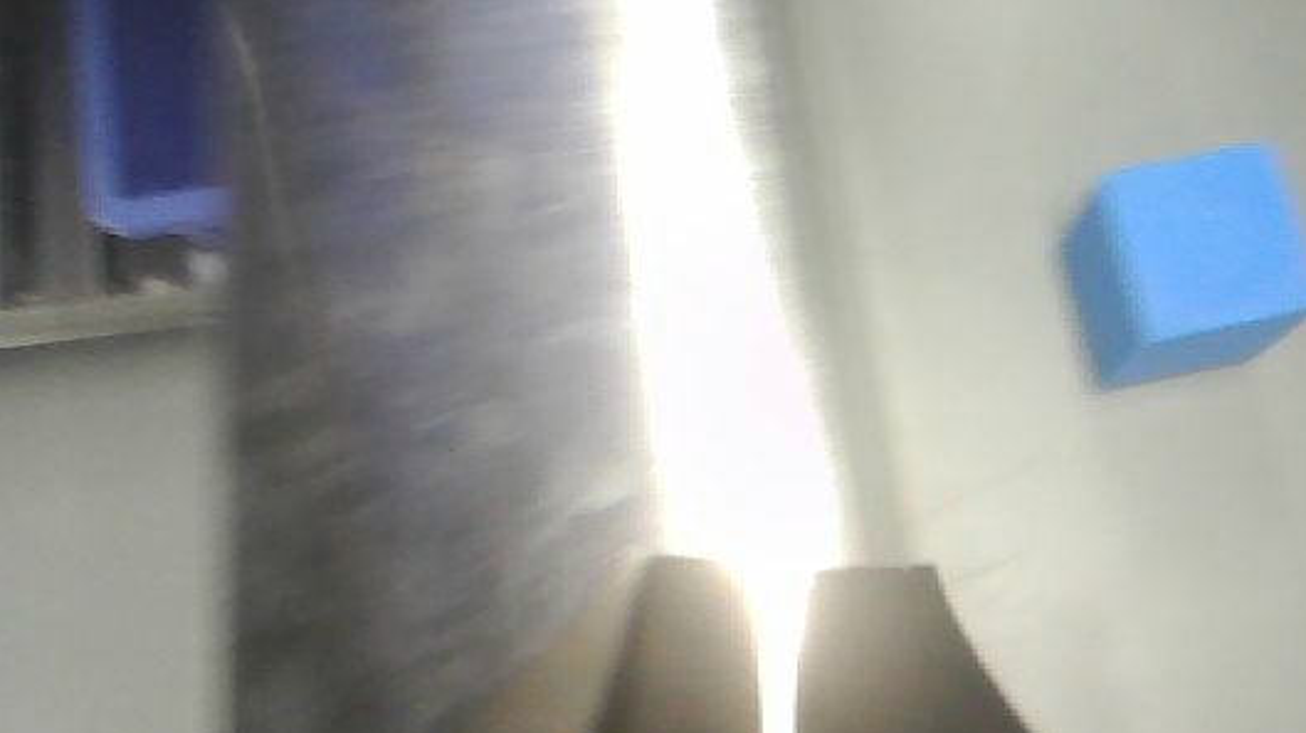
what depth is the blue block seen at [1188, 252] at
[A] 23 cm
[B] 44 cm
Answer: [A]
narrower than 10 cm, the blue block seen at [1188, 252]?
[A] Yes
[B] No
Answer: [A]
